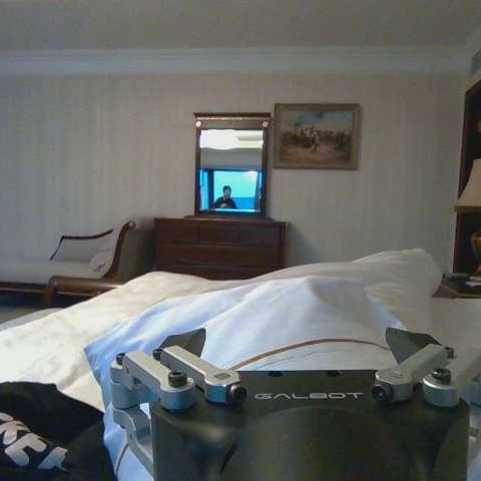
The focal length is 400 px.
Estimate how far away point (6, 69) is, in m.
3.849
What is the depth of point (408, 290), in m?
1.040
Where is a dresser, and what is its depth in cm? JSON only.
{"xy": [214, 248], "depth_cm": 331.6}
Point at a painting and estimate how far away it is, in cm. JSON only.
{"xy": [317, 134], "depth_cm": 361.5}
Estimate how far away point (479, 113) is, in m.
3.309
